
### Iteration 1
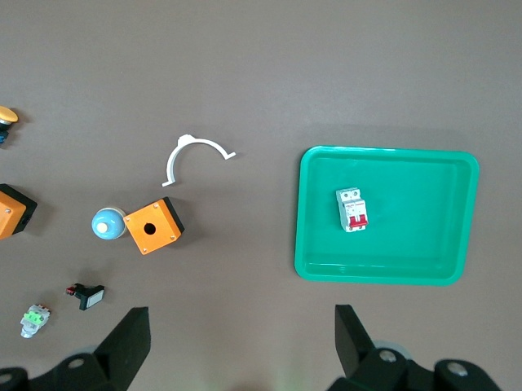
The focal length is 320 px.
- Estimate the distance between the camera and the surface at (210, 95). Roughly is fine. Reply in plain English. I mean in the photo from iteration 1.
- Seen from the camera, the surface at (210, 95) lies at a depth of 587mm.

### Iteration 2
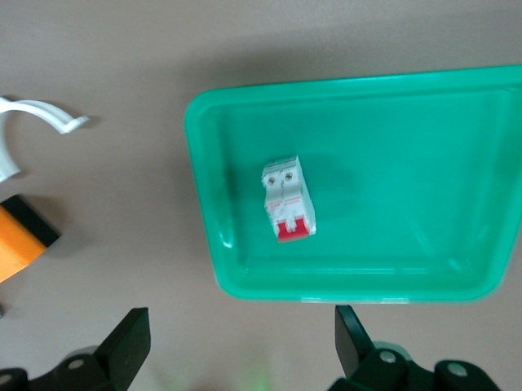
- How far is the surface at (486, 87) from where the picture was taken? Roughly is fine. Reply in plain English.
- The surface at (486, 87) has a depth from the camera of 283mm.
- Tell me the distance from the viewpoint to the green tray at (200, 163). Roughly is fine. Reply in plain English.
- The camera is separated from the green tray at (200, 163) by 331mm.
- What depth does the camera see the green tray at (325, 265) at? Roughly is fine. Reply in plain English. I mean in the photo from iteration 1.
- The z-distance from the camera to the green tray at (325, 265) is 636mm.
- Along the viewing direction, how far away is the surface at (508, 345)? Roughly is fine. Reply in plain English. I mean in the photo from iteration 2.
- The distance between the lens and the surface at (508, 345) is 442mm.

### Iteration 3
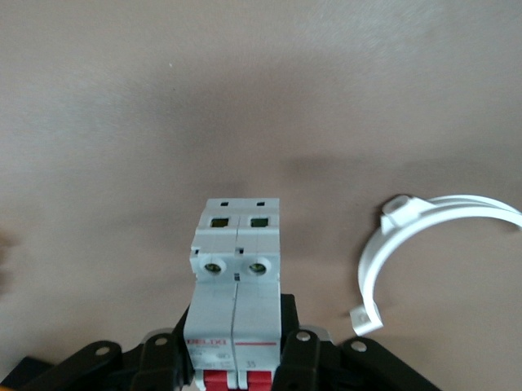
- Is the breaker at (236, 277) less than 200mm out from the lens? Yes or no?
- yes
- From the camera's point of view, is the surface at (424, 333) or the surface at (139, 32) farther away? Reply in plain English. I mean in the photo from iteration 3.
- Between the surface at (424, 333) and the surface at (139, 32), the one that lies farther from the camera is the surface at (424, 333).

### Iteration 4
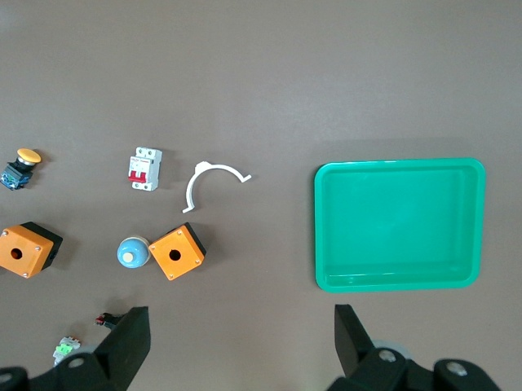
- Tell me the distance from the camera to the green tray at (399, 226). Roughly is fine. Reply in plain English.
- The camera is separated from the green tray at (399, 226) by 647mm.
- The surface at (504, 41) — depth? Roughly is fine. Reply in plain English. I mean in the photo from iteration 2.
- The scene depth at the surface at (504, 41) is 275mm.
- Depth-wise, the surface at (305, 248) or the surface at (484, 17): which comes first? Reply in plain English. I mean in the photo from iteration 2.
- Looking at the surface at (305, 248) and the surface at (484, 17), the camera sits closer to the surface at (484, 17).
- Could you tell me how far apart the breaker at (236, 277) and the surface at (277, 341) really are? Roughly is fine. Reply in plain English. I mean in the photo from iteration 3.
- In the real scene, the breaker at (236, 277) and the surface at (277, 341) are separated by 32mm, point to point.
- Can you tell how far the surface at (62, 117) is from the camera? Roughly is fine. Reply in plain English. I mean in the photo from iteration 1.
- The range from the camera to the surface at (62, 117) is 596mm.
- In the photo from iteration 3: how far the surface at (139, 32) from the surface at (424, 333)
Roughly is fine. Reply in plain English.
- From the surface at (139, 32) to the surface at (424, 333) it is 299mm.
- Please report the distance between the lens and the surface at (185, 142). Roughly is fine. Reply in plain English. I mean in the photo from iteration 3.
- The camera sees the surface at (185, 142) at a depth of 211mm.
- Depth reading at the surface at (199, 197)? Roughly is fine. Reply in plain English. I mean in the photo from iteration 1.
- In camera coordinates, the surface at (199, 197) has a depth of 621mm.
